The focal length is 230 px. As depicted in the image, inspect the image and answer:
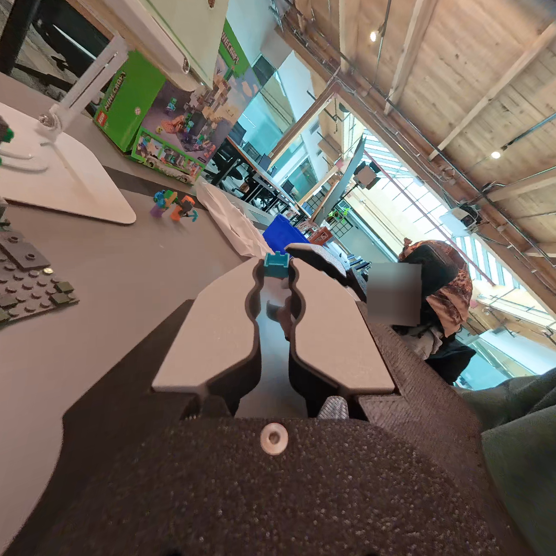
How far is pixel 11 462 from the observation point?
0.332 ft

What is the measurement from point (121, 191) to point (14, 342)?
25.5cm

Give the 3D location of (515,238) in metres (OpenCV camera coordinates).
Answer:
(4.170, -0.699, 4.094)

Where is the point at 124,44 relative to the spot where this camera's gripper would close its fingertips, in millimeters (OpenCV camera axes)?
(-154, -227, 92)

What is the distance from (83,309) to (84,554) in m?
0.177

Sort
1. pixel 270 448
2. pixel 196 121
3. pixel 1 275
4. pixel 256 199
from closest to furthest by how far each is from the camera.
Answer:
pixel 270 448, pixel 1 275, pixel 196 121, pixel 256 199

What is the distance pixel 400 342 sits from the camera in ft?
0.252

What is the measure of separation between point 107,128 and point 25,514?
50.1cm

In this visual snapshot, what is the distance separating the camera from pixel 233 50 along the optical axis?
0.405 metres

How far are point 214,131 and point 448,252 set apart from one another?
507 millimetres

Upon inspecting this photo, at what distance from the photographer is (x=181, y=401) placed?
0.059 metres

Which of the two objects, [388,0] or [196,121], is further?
[388,0]

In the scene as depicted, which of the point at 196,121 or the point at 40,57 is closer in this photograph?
the point at 196,121

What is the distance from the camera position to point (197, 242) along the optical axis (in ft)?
1.274

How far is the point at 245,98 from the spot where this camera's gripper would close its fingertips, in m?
0.519

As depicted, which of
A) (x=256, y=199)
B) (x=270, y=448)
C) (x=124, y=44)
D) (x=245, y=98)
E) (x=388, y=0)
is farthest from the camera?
(x=256, y=199)

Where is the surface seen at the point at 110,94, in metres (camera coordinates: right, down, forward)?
(-0.281, -0.306, 0.390)

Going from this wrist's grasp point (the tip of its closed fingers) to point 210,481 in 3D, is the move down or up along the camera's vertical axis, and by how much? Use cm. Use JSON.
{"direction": "down", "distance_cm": 4.6}

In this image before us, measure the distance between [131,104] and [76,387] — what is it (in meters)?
0.441

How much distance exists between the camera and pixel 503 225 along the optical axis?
4.135 meters

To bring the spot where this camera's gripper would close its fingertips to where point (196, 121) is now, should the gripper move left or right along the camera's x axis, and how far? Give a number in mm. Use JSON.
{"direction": "left", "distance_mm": 157}

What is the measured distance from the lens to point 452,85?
10.482 ft

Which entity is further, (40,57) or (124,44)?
(40,57)

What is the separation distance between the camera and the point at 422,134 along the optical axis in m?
4.132

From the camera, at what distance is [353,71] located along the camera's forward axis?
4.444 meters

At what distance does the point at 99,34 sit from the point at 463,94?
13.617 ft

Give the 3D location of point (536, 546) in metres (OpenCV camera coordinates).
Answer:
(0.208, 0.216, 0.188)
